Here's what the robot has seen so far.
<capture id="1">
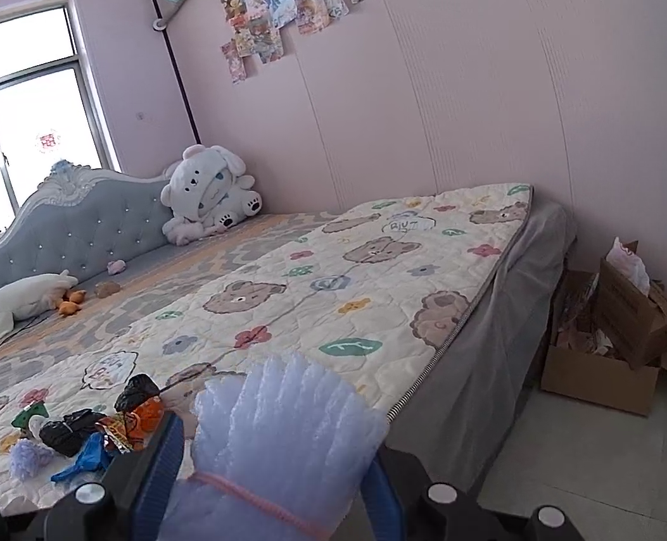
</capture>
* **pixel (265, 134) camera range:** 7 ft.
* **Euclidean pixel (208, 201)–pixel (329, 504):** 8 ft.
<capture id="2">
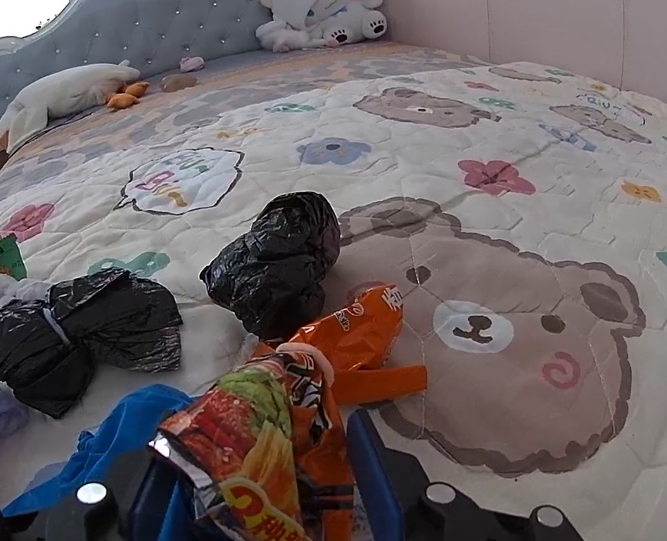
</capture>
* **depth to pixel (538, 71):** 3 ft.
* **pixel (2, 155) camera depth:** 4 ft.
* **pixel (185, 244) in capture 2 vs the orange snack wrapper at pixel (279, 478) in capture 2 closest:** The orange snack wrapper at pixel (279, 478) in capture 2.
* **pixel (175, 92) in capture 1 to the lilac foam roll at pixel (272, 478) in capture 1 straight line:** 10 ft.
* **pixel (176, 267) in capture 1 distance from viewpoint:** 6 ft.
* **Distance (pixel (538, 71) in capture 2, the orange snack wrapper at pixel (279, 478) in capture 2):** 5 ft.
